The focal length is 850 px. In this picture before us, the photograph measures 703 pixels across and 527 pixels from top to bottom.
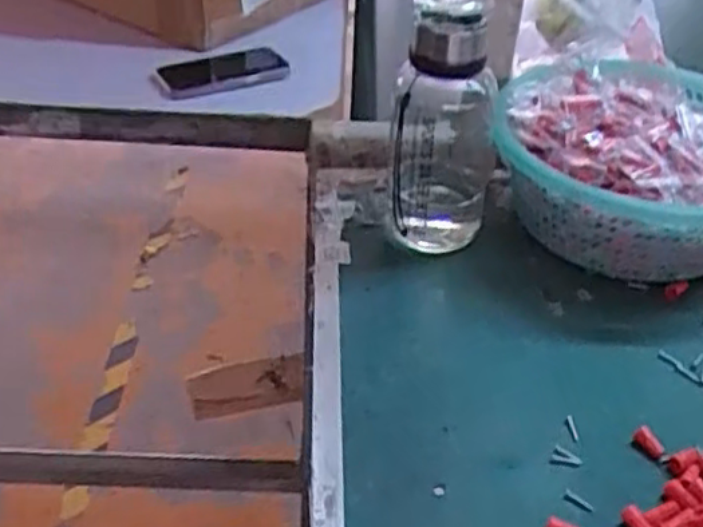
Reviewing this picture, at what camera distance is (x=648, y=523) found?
524 mm

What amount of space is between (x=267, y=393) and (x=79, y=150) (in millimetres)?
909

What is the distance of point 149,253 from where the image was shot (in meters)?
1.98

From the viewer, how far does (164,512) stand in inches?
53.23

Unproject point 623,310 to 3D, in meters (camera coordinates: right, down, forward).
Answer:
(0.230, 0.040, 0.710)

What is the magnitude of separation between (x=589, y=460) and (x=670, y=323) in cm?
18.1

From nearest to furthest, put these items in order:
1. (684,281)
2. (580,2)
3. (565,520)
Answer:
(565,520), (684,281), (580,2)

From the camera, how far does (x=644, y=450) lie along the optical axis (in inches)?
22.93

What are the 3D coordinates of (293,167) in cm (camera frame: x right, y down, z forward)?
(-14.0, -23.3, 208.1)

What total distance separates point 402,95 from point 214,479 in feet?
2.74

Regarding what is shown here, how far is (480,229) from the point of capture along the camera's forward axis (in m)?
0.79

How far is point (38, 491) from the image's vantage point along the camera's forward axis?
133.7cm

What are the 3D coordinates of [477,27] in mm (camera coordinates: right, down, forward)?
(101, -189, 675)

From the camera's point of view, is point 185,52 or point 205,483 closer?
point 185,52

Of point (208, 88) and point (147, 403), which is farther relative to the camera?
point (147, 403)

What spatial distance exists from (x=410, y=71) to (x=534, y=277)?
20.5 centimetres

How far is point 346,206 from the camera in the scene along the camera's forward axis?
32.16 inches

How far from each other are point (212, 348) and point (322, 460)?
1.23m

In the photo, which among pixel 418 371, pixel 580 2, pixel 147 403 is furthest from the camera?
pixel 147 403

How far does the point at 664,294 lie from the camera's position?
0.73 m

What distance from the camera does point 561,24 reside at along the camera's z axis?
100.7 centimetres

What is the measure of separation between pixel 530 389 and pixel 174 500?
0.89 m
